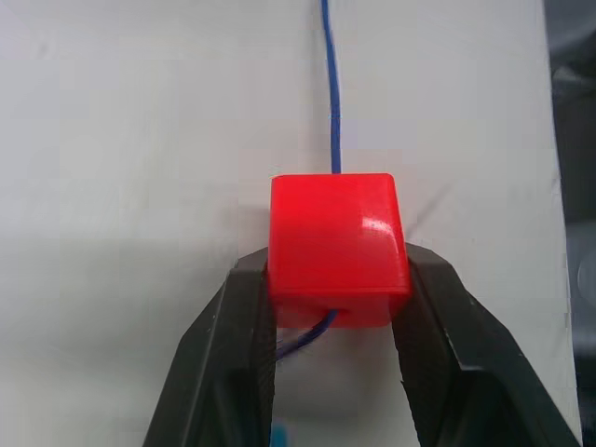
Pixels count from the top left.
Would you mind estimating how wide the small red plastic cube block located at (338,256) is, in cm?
2.9 centimetres.

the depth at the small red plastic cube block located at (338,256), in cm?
7.8 centimetres.

